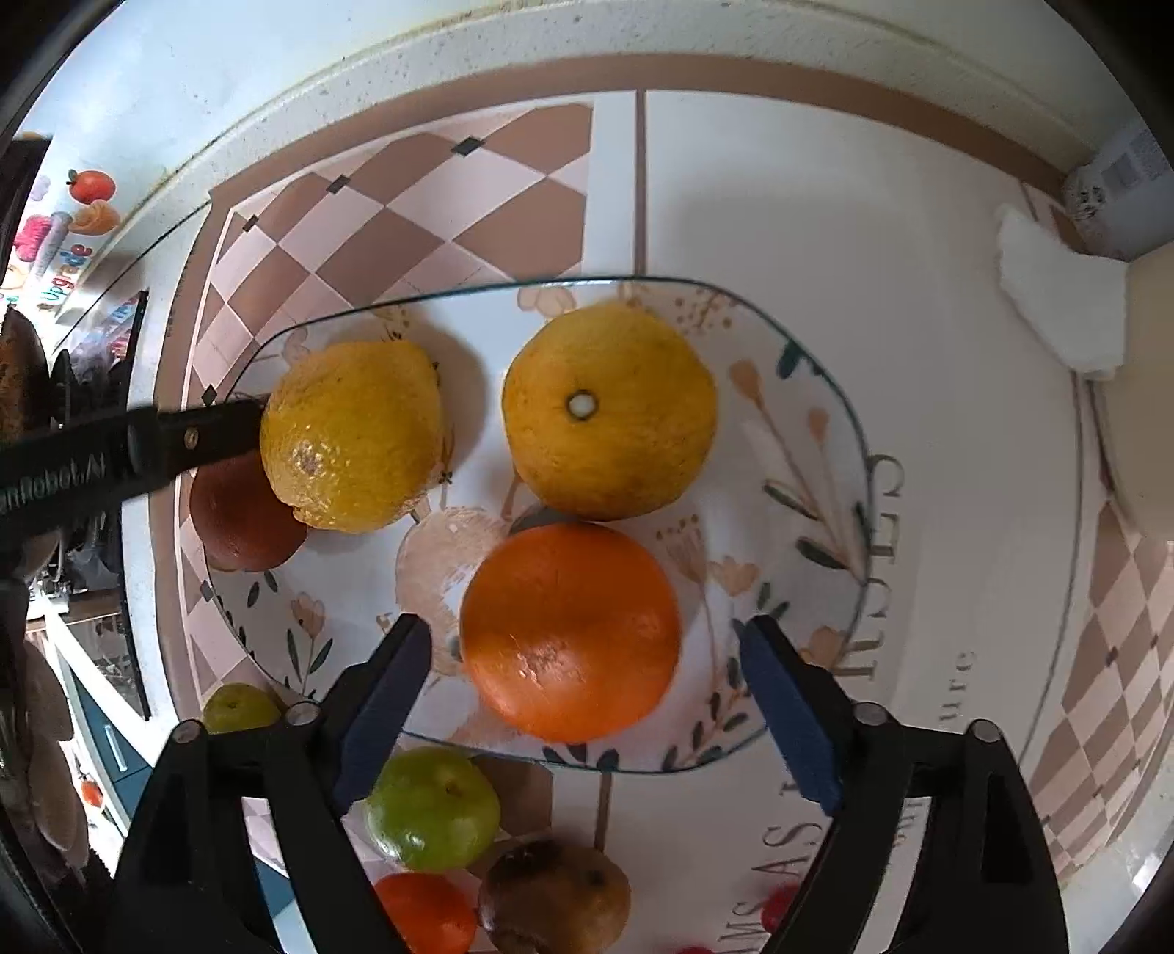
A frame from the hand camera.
### If this photo is mirrored horizontally, which side of the dark orange at (246, 518) will the yellow citrus be on, left or right?
Left.

### Which direction, left or right as seen by the camera, moves the yellow citrus horizontally farther from the lemon?
Right.

